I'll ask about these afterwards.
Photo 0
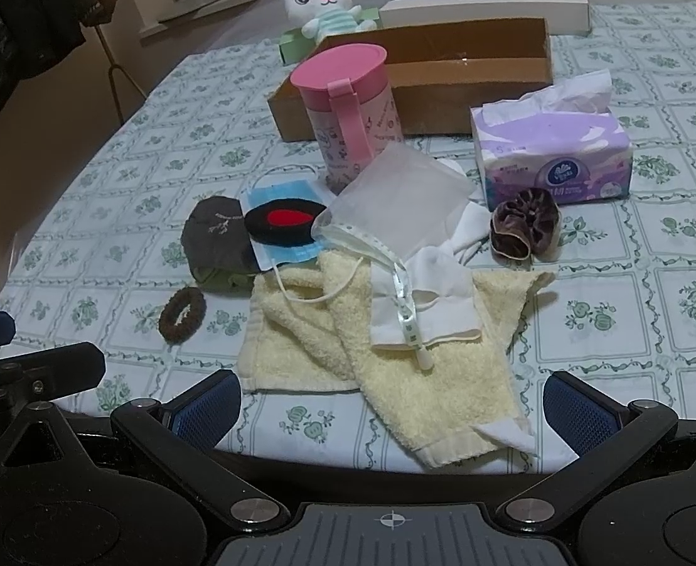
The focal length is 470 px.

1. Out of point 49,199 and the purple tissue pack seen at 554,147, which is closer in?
purple tissue pack seen at 554,147
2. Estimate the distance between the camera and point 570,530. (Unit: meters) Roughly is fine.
0.06
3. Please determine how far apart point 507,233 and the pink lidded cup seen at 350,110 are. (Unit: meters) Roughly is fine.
0.17
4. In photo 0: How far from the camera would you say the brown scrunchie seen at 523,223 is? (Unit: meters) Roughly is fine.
0.34
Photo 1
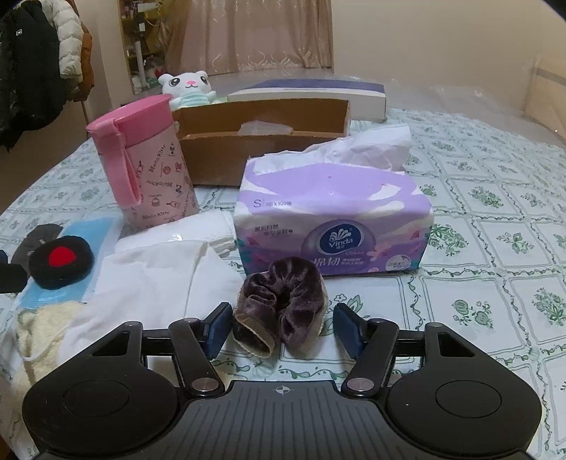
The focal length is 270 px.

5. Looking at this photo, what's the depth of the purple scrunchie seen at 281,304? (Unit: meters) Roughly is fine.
0.14
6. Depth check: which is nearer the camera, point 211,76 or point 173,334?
point 173,334
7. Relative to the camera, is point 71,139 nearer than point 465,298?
No.
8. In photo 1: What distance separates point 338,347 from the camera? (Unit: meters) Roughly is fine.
0.15
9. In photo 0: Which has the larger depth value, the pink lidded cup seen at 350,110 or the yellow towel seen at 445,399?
pink lidded cup
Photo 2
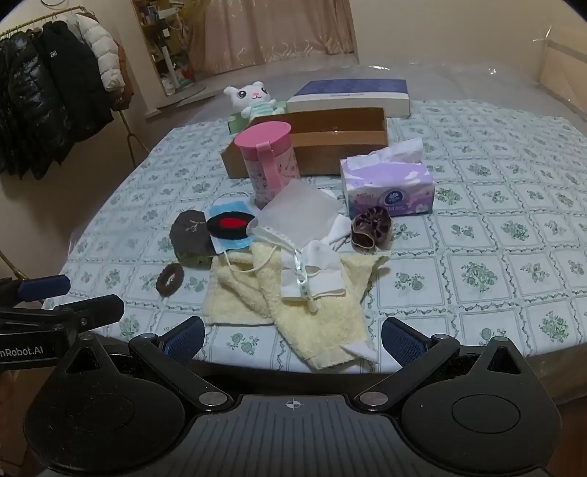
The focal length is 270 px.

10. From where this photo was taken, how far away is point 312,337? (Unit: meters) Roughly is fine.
0.29
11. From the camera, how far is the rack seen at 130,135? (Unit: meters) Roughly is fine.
1.50
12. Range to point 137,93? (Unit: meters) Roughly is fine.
1.46
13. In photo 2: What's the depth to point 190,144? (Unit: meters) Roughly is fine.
0.79
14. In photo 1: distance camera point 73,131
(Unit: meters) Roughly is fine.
1.12
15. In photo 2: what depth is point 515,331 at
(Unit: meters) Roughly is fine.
0.24
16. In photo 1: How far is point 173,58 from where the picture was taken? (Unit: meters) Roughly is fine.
1.71
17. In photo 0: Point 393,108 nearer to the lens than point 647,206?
No.
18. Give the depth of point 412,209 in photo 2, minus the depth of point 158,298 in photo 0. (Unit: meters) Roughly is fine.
-0.07
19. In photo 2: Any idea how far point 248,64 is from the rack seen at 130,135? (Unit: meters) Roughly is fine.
1.17
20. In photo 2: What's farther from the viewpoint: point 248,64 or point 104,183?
point 248,64
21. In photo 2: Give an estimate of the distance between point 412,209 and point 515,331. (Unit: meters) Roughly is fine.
0.23
